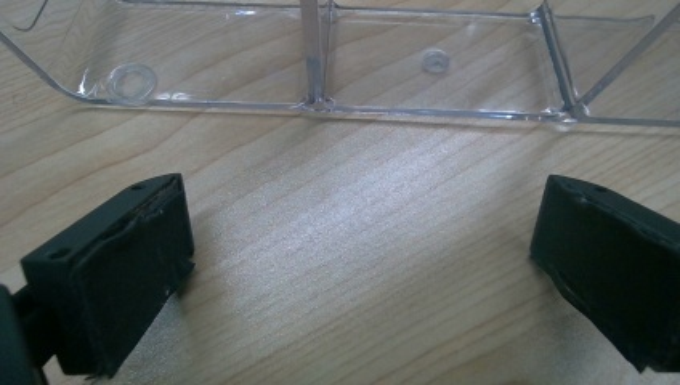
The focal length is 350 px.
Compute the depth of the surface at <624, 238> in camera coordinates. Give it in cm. The surface at <624, 238> is at a depth of 6.2 cm.
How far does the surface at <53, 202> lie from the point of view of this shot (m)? The surface at <53, 202> is at a depth of 0.100 m.
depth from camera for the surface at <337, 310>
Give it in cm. The surface at <337, 310> sits 9.0 cm from the camera.
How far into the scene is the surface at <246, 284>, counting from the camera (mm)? The surface at <246, 284> is at a depth of 92 mm.
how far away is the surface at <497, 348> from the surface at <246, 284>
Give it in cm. From the surface at <246, 284> to the surface at <497, 348> it is 6.6 cm.
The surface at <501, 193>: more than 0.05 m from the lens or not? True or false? true
